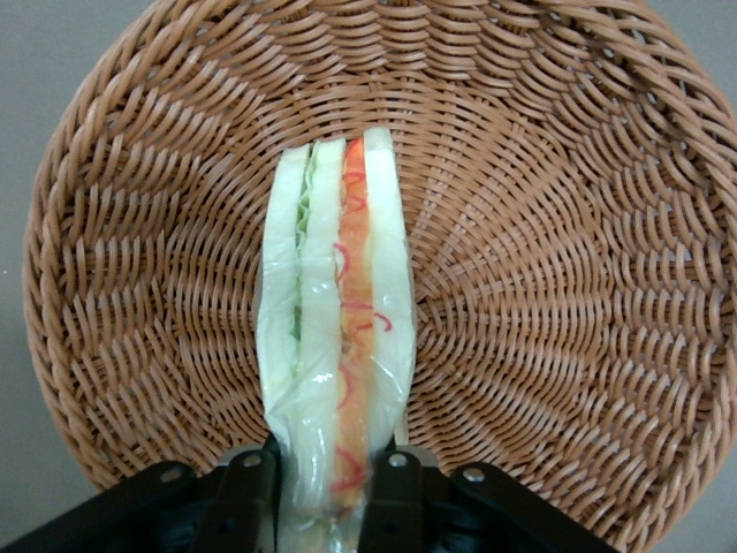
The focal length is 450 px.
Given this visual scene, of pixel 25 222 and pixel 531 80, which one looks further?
pixel 25 222

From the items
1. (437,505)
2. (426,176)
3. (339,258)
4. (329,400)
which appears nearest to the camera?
(437,505)

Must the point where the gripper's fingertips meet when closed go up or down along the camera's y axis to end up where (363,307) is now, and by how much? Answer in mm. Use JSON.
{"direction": "up", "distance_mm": 44}

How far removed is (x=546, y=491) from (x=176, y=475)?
18.3cm

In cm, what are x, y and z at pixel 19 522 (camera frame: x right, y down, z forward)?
(-21.0, 14.3, 26.6)

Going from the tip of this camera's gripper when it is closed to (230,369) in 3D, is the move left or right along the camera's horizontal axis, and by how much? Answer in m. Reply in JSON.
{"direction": "left", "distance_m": 0.059}

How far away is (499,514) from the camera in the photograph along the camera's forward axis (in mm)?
95

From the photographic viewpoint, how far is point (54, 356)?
0.182 m

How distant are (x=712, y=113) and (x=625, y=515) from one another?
165 millimetres

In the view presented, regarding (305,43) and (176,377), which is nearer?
(305,43)

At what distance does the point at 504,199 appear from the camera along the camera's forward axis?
8.02 inches

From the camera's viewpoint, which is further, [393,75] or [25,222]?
[25,222]

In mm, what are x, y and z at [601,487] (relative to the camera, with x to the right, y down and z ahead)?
(106, 94, 204)

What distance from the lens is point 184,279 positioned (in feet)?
0.717

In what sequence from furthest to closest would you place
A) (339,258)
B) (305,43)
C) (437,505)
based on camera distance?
(305,43) > (339,258) > (437,505)

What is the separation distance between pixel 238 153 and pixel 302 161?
4.0 centimetres

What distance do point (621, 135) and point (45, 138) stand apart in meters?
0.261

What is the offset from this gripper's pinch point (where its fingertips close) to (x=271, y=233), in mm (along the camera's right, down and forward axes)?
(-25, -71, 2)

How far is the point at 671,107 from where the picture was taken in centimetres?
15.1

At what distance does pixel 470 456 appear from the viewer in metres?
0.233

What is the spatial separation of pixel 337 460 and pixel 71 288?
5.35 inches

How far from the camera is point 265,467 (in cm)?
11.5

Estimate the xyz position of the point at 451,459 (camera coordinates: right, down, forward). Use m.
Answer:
(0.042, 0.093, 0.235)

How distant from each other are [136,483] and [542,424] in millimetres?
190

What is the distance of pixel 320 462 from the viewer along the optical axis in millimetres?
128

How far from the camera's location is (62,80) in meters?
0.211

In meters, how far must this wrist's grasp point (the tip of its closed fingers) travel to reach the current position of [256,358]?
0.077
